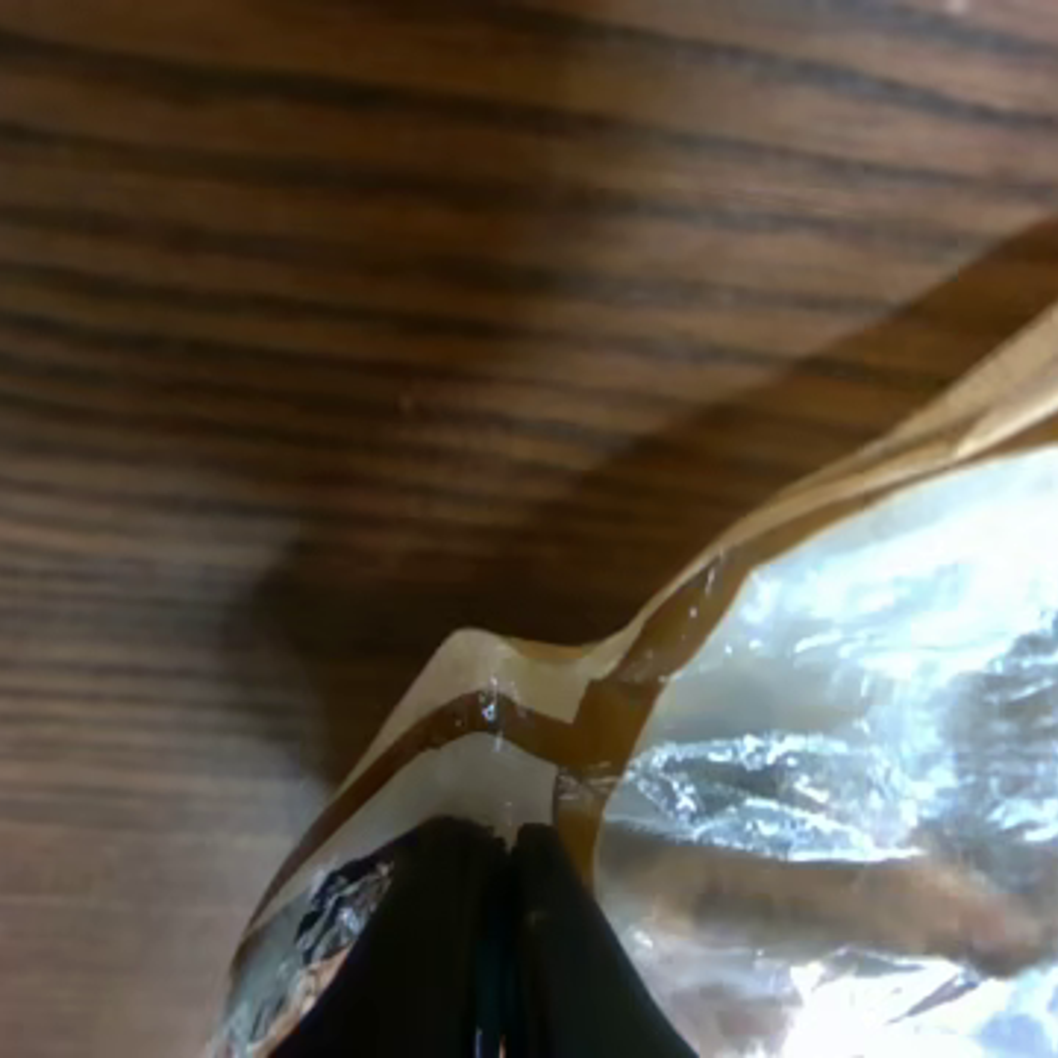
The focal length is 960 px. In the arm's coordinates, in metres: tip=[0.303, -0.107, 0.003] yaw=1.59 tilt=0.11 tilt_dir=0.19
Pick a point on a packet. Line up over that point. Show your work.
Packet: pixel (974, 777)
Going straight down, the gripper lands at: (480, 780)
Gap right in the image: about 0.054 m
Gap up in the image: about 0.001 m
Image right, in the arm's axes = (cos(yaw), sin(yaw)) = (cos(1.59), sin(1.59)) = (-0.019, 1.000)
Image up, in the arm's axes = (-sin(yaw), cos(yaw)) = (-1.000, -0.019)
Move = gap right * image right + gap up * image up = 0.054 * (-0.019, 1.000) + 0.001 * (-1.000, -0.019) = (-0.002, 0.054) m
New position = tip + move = (0.303, -0.107) + (-0.002, 0.054) = (0.301, -0.053) m
Length of the move = sqrt((-0.002)^2 + 0.054^2) = 0.054 m
Lined up to begin with (within 0.02 m)? 0.054 >= 0.02, so no
